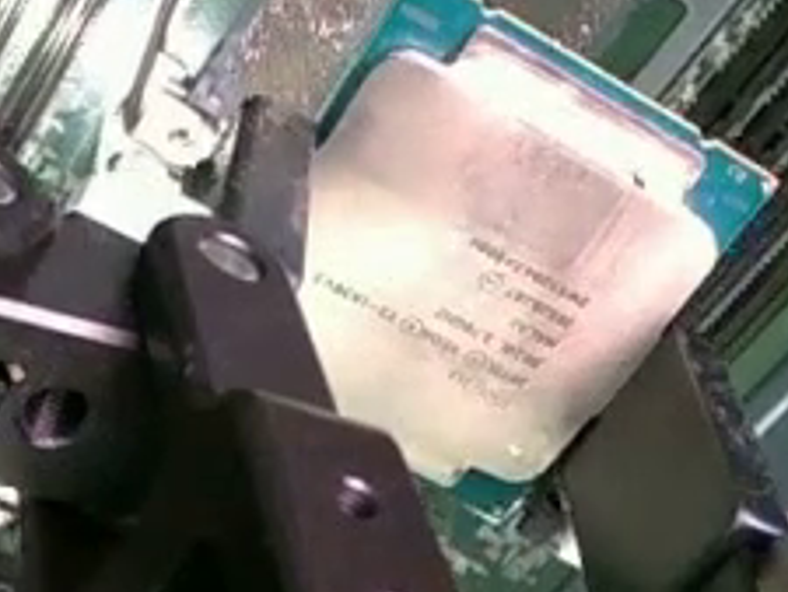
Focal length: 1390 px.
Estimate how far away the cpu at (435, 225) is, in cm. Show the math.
Actual size ≈ 4.3 cm
Opposite edges: (315, 152), (644, 352)
Apparent size = √((644 − 315)² + (352 − 152)²) = 385 px
Distance = focal length × actual size / apparent size = 1390 × 4.3 / 385 = 15.5 cm
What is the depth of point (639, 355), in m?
0.153
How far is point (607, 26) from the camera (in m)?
0.218
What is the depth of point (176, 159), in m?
0.225
